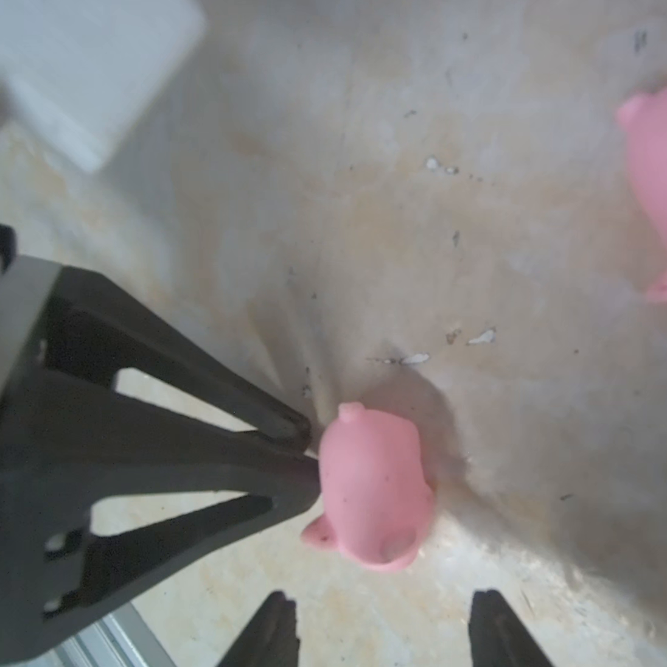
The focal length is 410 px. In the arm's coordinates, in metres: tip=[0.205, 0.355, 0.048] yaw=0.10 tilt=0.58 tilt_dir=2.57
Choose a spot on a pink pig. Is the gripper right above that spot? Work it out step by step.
Pink pig: at (379, 497)
Going straight down, the gripper lands at: (456, 524)
Gap right in the picture ~ -0.014 m
Gap up in the picture ~ 0.014 m
Picture right, in the arm's axes = (cos(yaw), sin(yaw)) = (cos(0.10), sin(0.10)) = (0.995, 0.100)
Picture up, in the arm's axes = (-sin(yaw), cos(yaw)) = (-0.100, 0.995)
Move = gap right * picture right + gap up * picture up = -0.014 * (0.995, 0.100) + 0.014 * (-0.100, 0.995) = (-0.015, 0.013) m
New position = tip + move = (0.205, 0.355) + (-0.015, 0.013) = (0.190, 0.368) m
Distance to move = sqrt((-0.015)**2 + 0.013**2) = 0.01985 m
Lined up (within 0.02 m)? 0.01985 < 0.02, so yes
